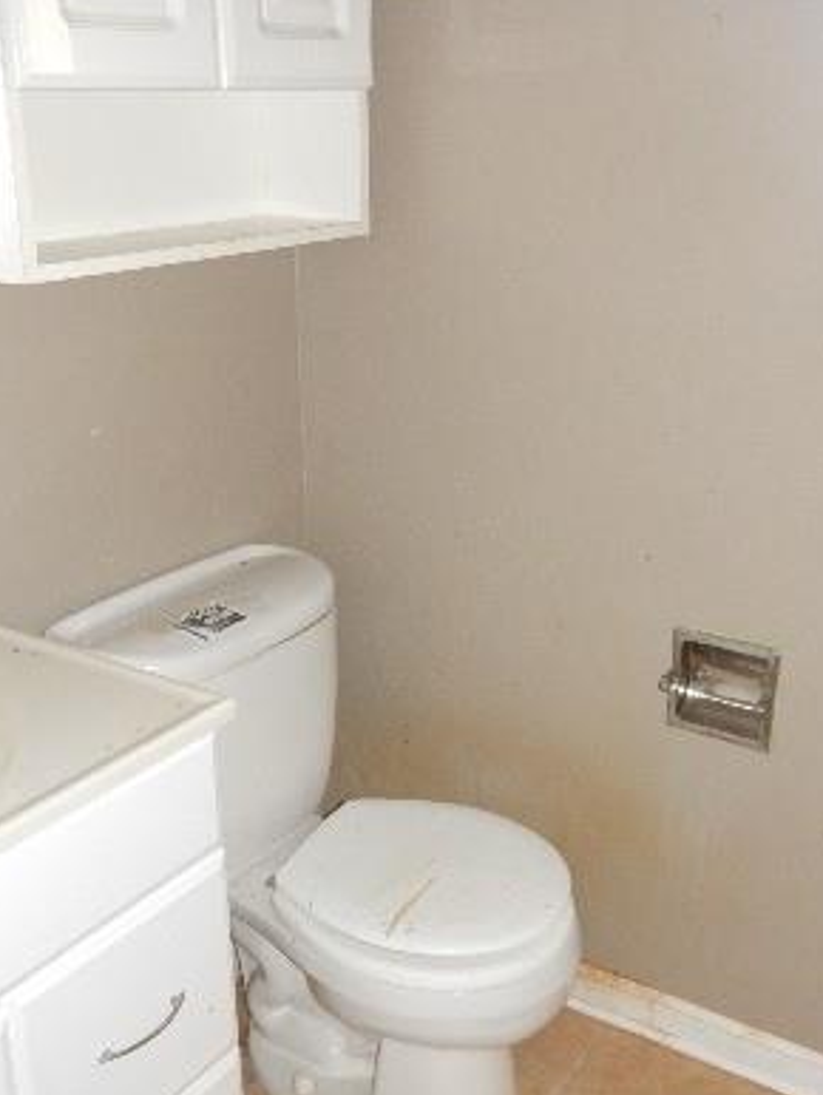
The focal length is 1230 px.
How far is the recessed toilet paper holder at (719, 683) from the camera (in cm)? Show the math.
Edges: (660, 679), (776, 707)
Real span ≈ 17.3 cm
Span in the image = √((776 − 660)² + (707 − 679)²) = 119 px
Depth = focal length × real span / span in the image = 1230 × 17.3 / 119 = 178.8 cm
